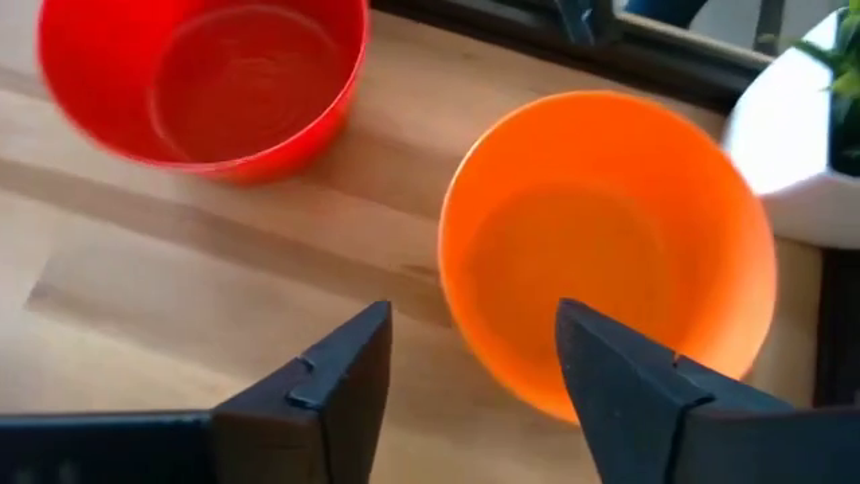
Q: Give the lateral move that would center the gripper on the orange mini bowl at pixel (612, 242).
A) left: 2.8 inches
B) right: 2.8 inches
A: B)
